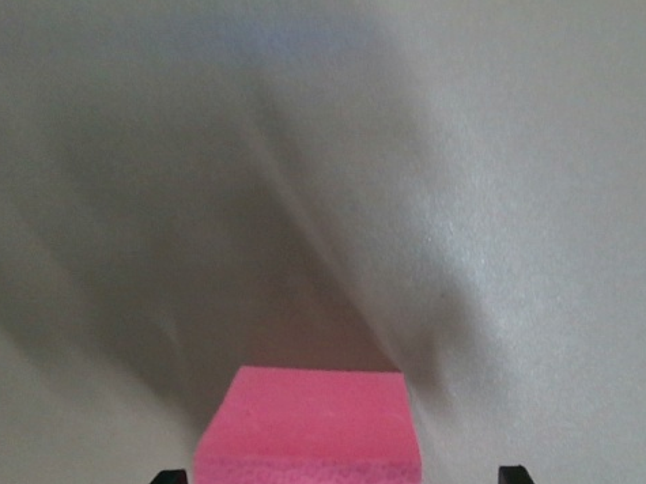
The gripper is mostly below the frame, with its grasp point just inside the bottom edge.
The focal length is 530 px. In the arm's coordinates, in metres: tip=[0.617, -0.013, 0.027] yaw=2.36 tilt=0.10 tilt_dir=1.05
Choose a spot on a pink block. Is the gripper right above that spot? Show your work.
Pink block: at (309, 465)
Spot straight below the gripper: (345, 475)
Offset right in the picture ≈ -0.008 m
Offset up in the picture ≈ 0.020 m
Picture right, in the arm's axes = (cos(yaw), sin(yaw)) = (cos(2.36), sin(2.36)) = (-0.710, 0.704)
Picture up, in the arm's axes = (-sin(yaw), cos(yaw)) = (-0.704, -0.710)
Move = offset right × picture right + offset up × picture up = -0.008 × (-0.710, 0.704) + 0.020 × (-0.704, -0.710) = (-0.008, -0.020) m
Goal = tip + move = (0.617, -0.013) + (-0.008, -0.020) = (0.609, -0.033) m
Length of the move = √((-0.008)² + (-0.020)²) = 0.022 m
Lined up (within 0.02 m)? 0.022 ≥ 0.02, so no
